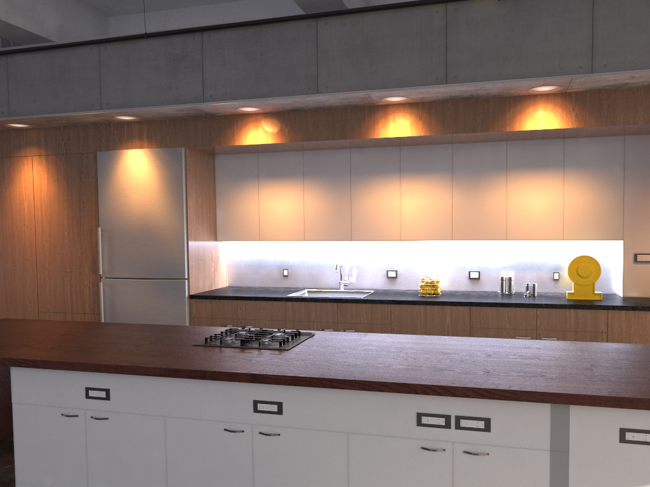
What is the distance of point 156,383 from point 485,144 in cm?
352

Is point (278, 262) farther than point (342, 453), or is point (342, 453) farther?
point (278, 262)

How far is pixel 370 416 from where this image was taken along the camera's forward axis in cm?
276

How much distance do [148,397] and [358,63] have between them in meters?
2.83

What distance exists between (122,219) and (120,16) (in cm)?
231

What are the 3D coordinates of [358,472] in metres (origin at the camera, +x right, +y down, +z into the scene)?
(0.05, 1.08, 2.79)

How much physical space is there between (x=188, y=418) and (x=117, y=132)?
11.5 ft

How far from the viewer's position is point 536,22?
13.1 ft

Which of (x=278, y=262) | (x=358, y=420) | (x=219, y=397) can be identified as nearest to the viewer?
(x=358, y=420)

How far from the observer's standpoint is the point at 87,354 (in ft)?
10.6

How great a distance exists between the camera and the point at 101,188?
18.1ft

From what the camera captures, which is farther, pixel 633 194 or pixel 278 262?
pixel 278 262

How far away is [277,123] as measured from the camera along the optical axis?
5.05m

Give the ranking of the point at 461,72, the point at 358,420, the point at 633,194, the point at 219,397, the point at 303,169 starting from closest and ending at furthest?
the point at 358,420 → the point at 219,397 → the point at 461,72 → the point at 633,194 → the point at 303,169

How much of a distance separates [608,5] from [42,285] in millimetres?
5691

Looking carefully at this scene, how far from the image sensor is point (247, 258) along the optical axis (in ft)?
19.8

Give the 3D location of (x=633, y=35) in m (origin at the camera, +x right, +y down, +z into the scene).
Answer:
(1.94, -1.50, 3.82)

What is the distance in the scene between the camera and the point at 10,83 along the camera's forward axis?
518 cm

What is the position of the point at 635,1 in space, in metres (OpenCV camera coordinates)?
(1.94, -1.72, 3.81)

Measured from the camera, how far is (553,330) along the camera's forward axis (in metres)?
4.53

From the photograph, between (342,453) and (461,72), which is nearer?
(342,453)

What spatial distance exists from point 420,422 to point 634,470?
3.11 ft

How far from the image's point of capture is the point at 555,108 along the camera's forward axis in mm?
4435
